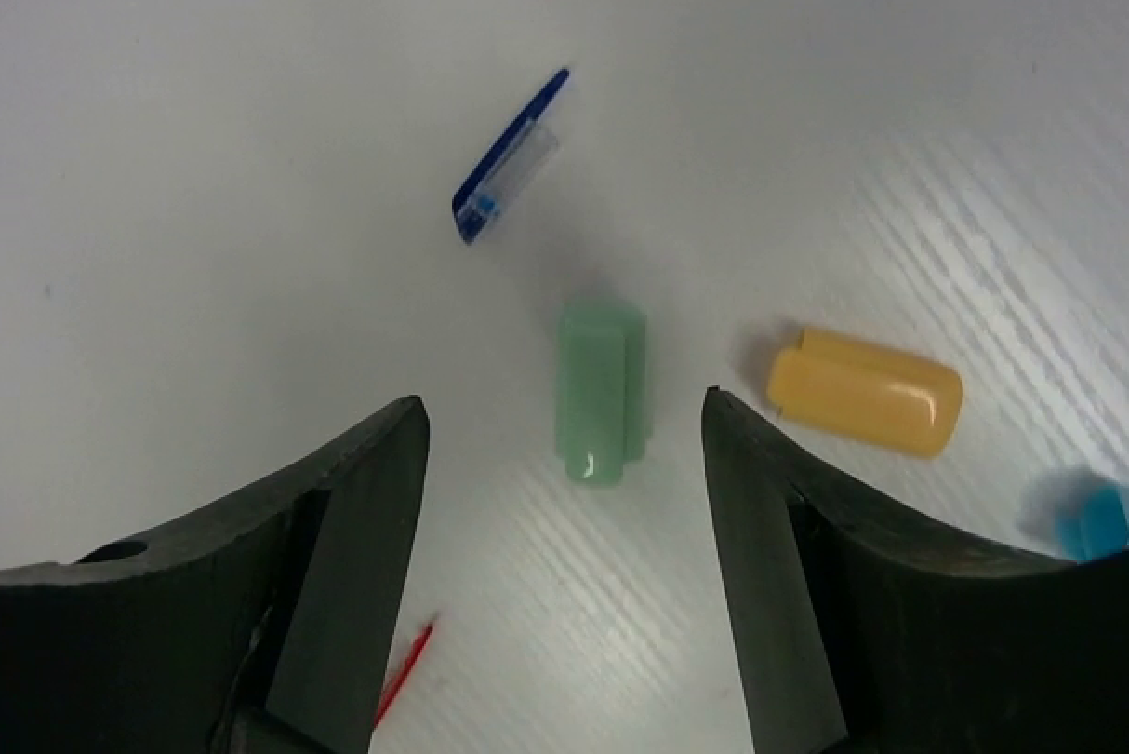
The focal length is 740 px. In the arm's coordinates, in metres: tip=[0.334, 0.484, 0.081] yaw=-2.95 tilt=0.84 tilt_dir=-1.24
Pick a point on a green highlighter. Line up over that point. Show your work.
Green highlighter: pixel (605, 330)
Going straight down, the gripper lands at: (590, 384)
Error right in the image ≈ 0.004 m
Error up in the image ≈ 0.014 m
Image right, in the arm's axes = (cos(yaw), sin(yaw)) = (cos(-2.95), sin(-2.95)) = (-0.982, -0.190)
Image up, in the arm's axes = (-sin(yaw), cos(yaw)) = (0.190, -0.982)
Move = error right · image right + error up · image up = 0.004 · (-0.982, -0.190) + 0.014 · (0.190, -0.982) = (-0.001, -0.015) m
Goal = tip + move = (0.334, 0.484) + (-0.001, -0.015) = (0.333, 0.469) m
Distance to move = √((-0.001)² + (-0.015)²) = 0.015 m
Lined up before moving (within 0.02 m)? 0.015 < 0.02, so yes
